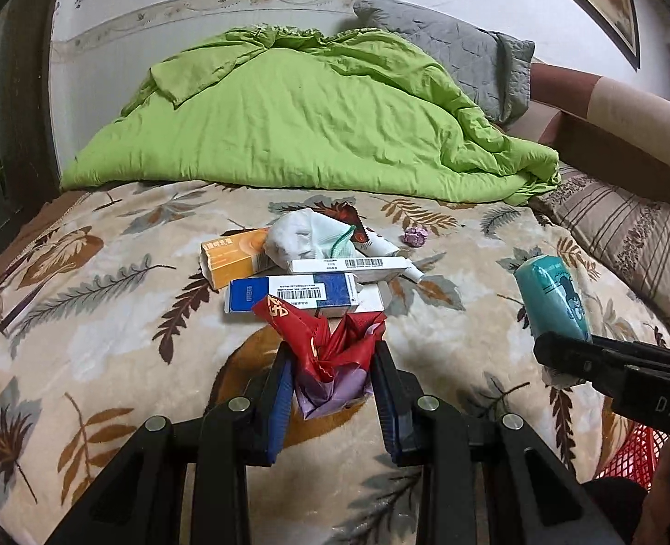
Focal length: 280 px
does the surface at (x=246, y=226) sit closer to the lens than the surface at (x=266, y=280) does
Write 1 for yes and 0 for no.
Answer:
0
farther from camera: the surface at (x=125, y=295) or the surface at (x=383, y=392)?
Answer:
the surface at (x=125, y=295)
So how far away from us is the surface at (x=379, y=132) in this picture? A rough figure will do.
Answer:
0.59 m
Tell me how far into the scene the surface at (x=317, y=486) sits, measured from the camera. A rough figure will do.
Answer:
0.14 m
I need to know: is the surface at (x=188, y=97) over 0.21 m from the camera? Write 1 for yes and 0 for no.
Answer:
1
